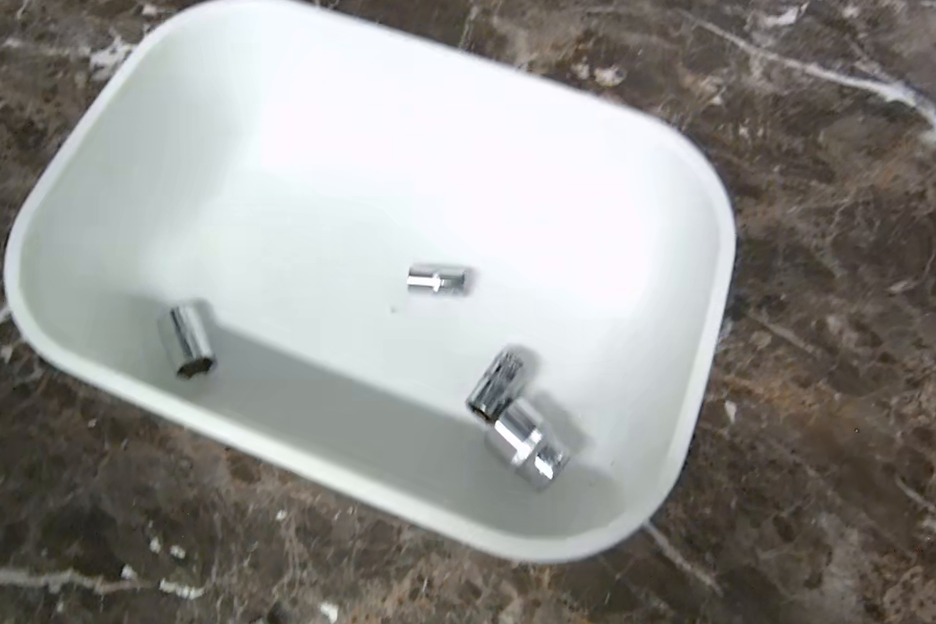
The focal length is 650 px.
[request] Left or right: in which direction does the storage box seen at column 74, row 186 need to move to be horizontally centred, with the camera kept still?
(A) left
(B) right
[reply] B
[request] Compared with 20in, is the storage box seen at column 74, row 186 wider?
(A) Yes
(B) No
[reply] B
